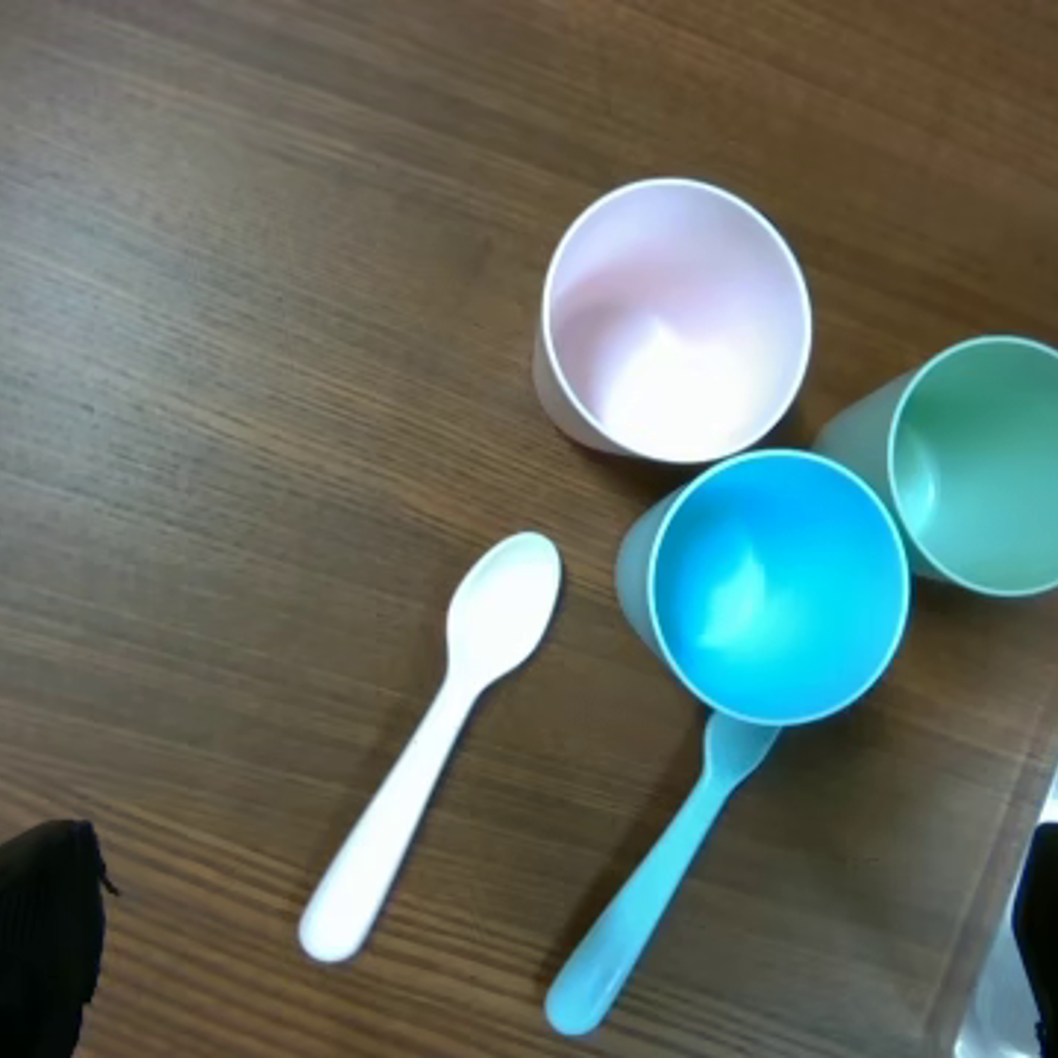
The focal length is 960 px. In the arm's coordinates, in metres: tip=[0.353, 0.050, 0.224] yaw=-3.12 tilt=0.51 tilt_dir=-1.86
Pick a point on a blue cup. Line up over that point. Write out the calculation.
Blue cup: at (762, 571)
Going straight down, the gripper lands at: (449, 651)
Offset right in the image ≈ 0.110 m
Offset up in the image ≈ 0.028 m
Image right, in the arm's axes = (cos(yaw), sin(yaw)) = (cos(-3.12), sin(-3.12)) = (-1.000, -0.022)
Image up, in the arm's axes = (-sin(yaw), cos(yaw)) = (0.022, -1.000)
Move = offset right · image right + offset up · image up = 0.110 · (-1.000, -0.022) + 0.028 · (0.022, -1.000) = (-0.109, -0.030) m
Goal = tip + move = (0.353, 0.050) + (-0.109, -0.030) = (0.244, 0.020) m
Length of the move = √((-0.109)² + (-0.030)²) = 0.113 m
Lined up before moving (within 0.02 m)? 0.113 ≥ 0.02, so no
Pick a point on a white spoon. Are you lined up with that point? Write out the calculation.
White spoon: at (501, 606)
Going straight down, the gripper lands at: (449, 651)
Offset right in the image ≈ 0.017 m
Offset up in the image ≈ 0.015 m
Image right, in the arm's axes = (cos(yaw), sin(yaw)) = (cos(-3.12), sin(-3.12)) = (-1.000, -0.022)
Image up, in the arm's axes = (-sin(yaw), cos(yaw)) = (0.022, -1.000)
Move = offset right · image right + offset up · image up = 0.017 · (-1.000, -0.022) + 0.015 · (0.022, -1.000) = (-0.017, -0.015) m
Goal = tip + move = (0.353, 0.050) + (-0.017, -0.015) = (0.336, 0.035) m
Length of the move = √((-0.017)² + (-0.015)²) = 0.023 m
Lined up (within 0.02 m)? 0.023 ≥ 0.02, so no
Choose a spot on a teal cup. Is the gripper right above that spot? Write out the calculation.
Teal cup: at (985, 445)
Going straight down, the gripper lands at: (449, 651)
Offset right in the image ≈ 0.186 m
Offset up in the image ≈ 0.072 m
Image right, in the arm's axes = (cos(yaw), sin(yaw)) = (cos(-3.12), sin(-3.12)) = (-1.000, -0.022)
Image up, in the arm's axes = (-sin(yaw), cos(yaw)) = (0.022, -1.000)
Move = offset right · image right + offset up · image up = 0.186 · (-1.000, -0.022) + 0.072 · (0.022, -1.000) = (-0.184, -0.076) m
Goal = tip + move = (0.353, 0.050) + (-0.184, -0.076) = (0.169, -0.026) m
Length of the move = √((-0.184)² + (-0.076)²) = 0.199 m
Lined up (within 0.02 m)? 0.199 ≥ 0.02, so no
